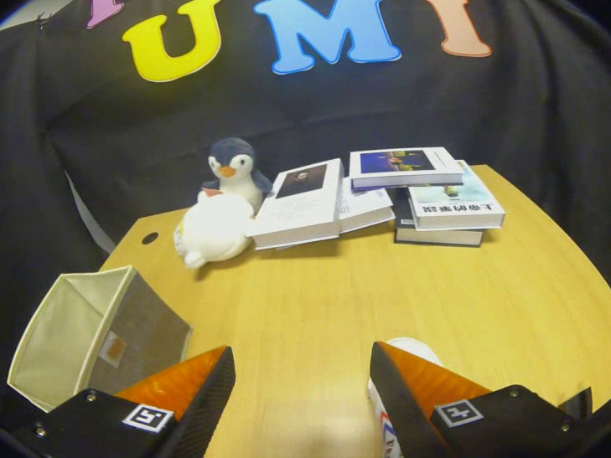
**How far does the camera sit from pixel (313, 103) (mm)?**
Depth: 675 mm.

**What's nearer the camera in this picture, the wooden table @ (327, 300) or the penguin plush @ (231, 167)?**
Going with the wooden table.

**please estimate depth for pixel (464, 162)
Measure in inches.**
It's about 22.0 in away.

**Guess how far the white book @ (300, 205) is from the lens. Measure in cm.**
50.8 cm from the camera.

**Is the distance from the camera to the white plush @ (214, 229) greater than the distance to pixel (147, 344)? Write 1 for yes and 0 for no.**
1

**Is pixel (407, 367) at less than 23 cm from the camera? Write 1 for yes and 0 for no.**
1

